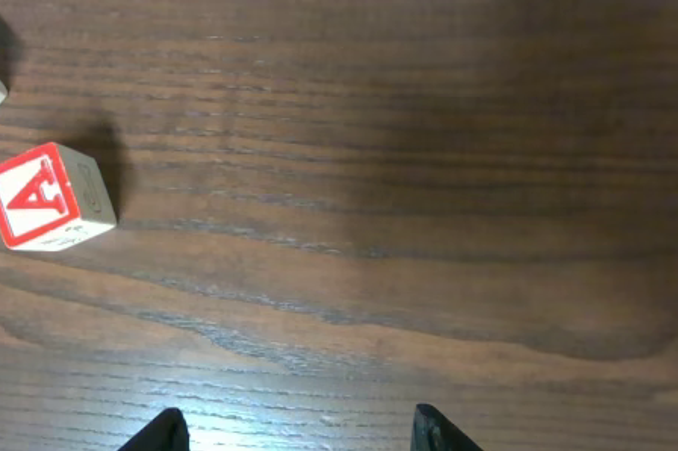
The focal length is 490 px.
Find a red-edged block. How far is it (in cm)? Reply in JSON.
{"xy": [44, 186], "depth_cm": 16.9}
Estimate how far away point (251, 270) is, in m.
0.193
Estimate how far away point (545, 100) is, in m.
0.183
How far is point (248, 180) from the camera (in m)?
0.193
